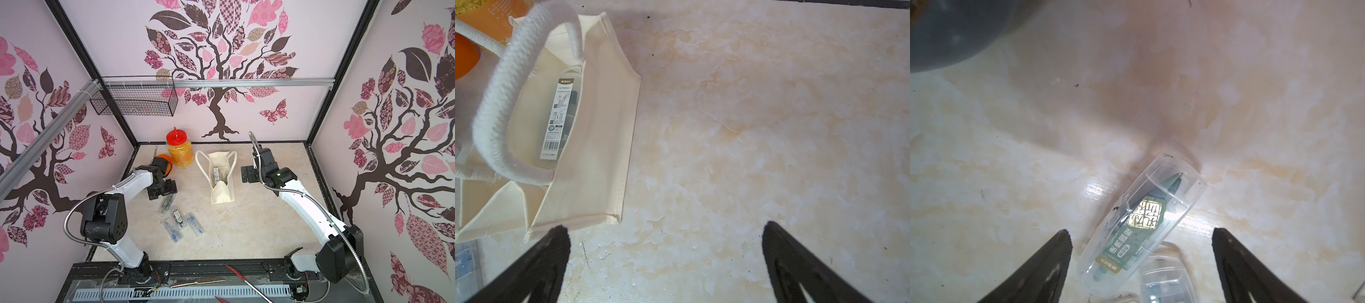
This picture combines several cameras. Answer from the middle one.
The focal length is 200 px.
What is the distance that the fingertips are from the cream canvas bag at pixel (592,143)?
Around 16.8 cm, I'd say.
